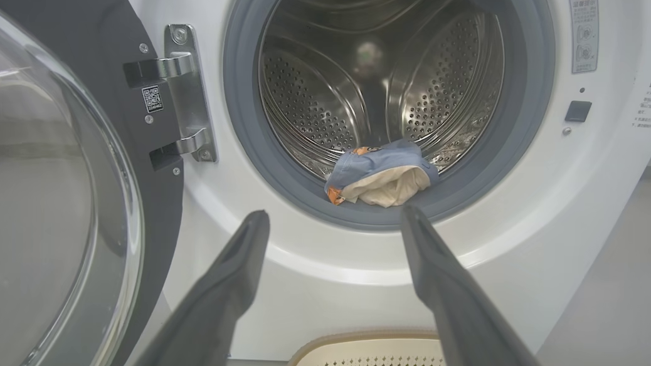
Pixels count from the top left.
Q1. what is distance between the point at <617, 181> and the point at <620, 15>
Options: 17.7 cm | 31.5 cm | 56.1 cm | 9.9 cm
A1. 17.7 cm

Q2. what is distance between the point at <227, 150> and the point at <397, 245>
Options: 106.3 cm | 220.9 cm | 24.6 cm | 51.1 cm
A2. 24.6 cm

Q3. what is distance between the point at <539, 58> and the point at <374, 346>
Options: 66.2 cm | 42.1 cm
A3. 42.1 cm

